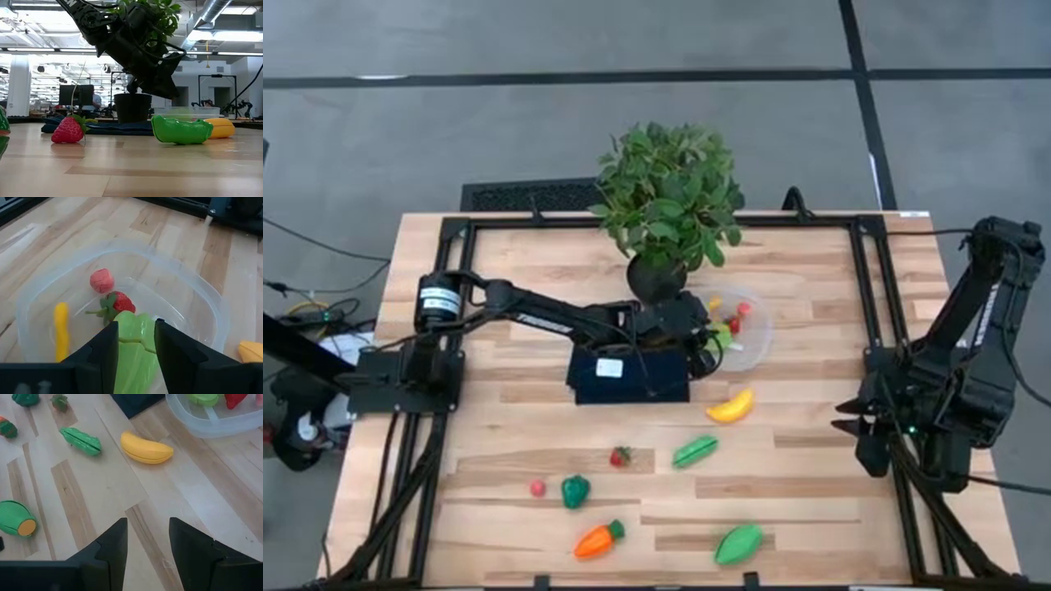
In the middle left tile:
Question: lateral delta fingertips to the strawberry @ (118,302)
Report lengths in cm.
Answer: 1.1 centimetres to the left

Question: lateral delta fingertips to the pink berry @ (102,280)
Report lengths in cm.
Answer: 3.0 centimetres to the left

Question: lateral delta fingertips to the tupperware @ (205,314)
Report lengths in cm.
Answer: 9.8 centimetres to the right

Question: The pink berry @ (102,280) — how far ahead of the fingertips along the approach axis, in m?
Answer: about 0.106 metres

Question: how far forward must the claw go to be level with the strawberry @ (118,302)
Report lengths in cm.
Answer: about 6.7 centimetres

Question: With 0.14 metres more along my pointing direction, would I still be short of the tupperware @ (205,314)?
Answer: no

